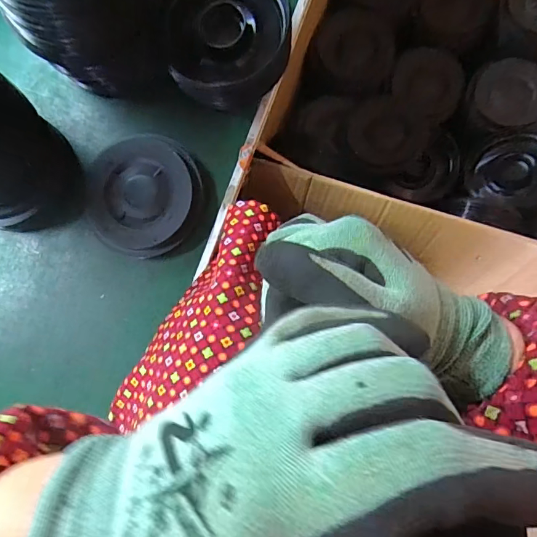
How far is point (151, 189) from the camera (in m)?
0.418
